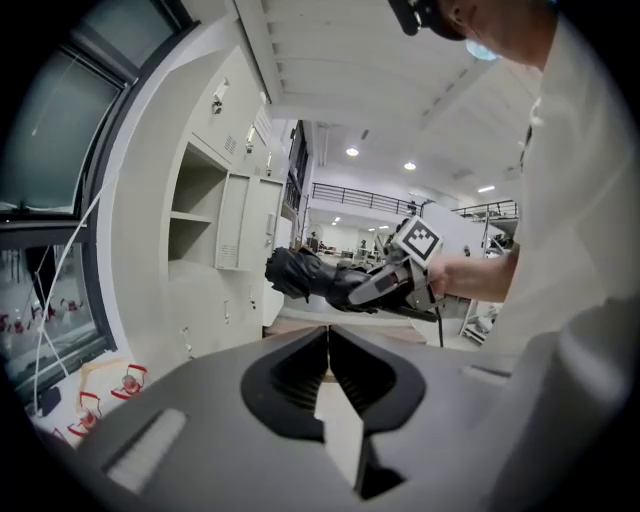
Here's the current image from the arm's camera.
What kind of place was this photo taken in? A large white indoor room with lockers
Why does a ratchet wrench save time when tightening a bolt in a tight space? It turns the bolt in one direction and swings back freely, so it doesn't have to be lifted off and repositioned.
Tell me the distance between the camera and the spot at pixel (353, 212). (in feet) The spot at pixel (353, 212) sits about 20.8 feet away.
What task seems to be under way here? A folded black item, likely an umbrella, seems to be being put into or taken out of an open locker.
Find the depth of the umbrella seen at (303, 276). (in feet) Maybe 0.8 feet.
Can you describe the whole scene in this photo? A fisheye view shows dark gripper jaws in the foreground and a person in a white top on the right, whose arm is by a device with a square black-and-white marker. The device is holding a folded black object in front of pale lockers, one of which is open. Windows are on the left, and a large white room with ceiling lights and a railed upper level is in the background.
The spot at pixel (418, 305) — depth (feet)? It's about 0.8 feet away.
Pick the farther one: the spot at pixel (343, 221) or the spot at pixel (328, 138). I'd go with the spot at pixel (343, 221).
